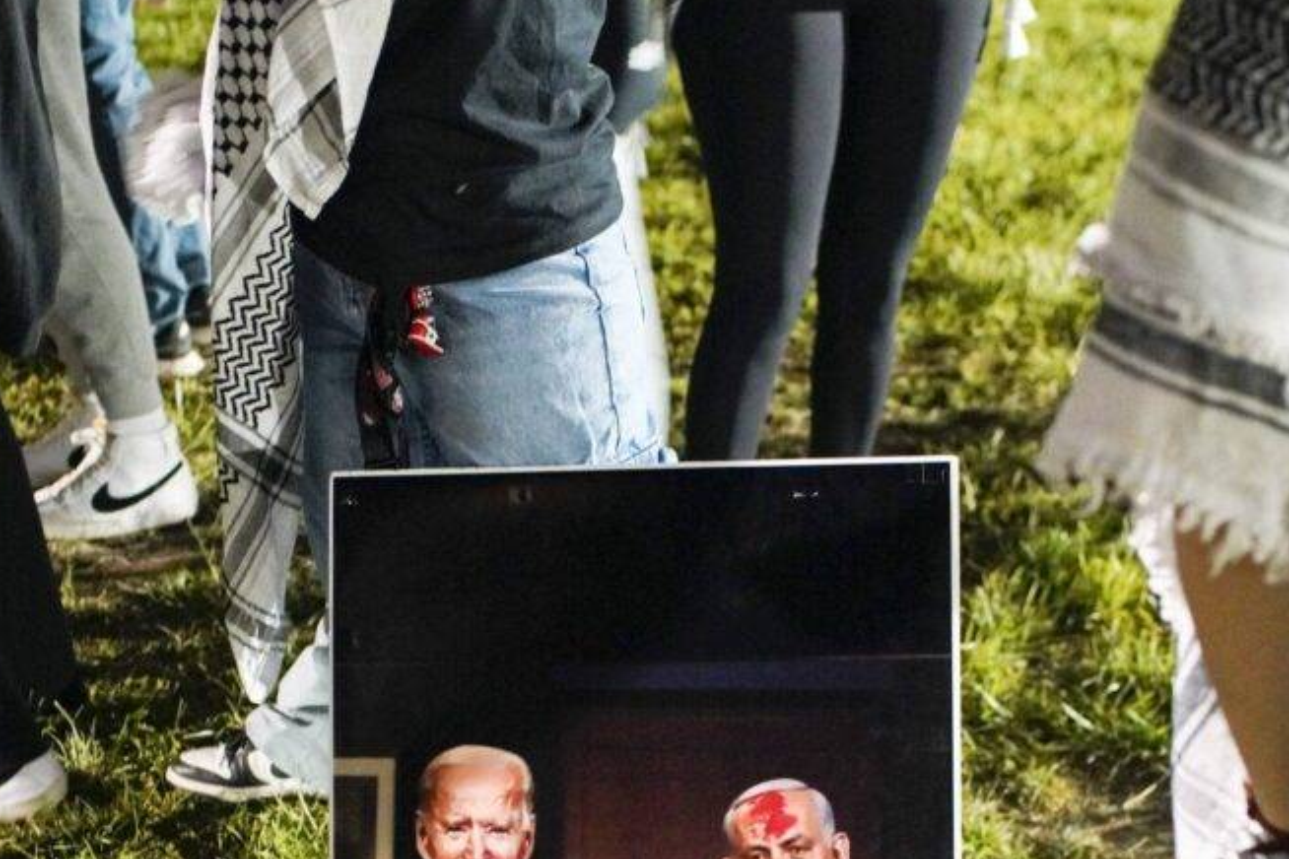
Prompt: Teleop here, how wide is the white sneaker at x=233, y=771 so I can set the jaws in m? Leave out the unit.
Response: 0.11

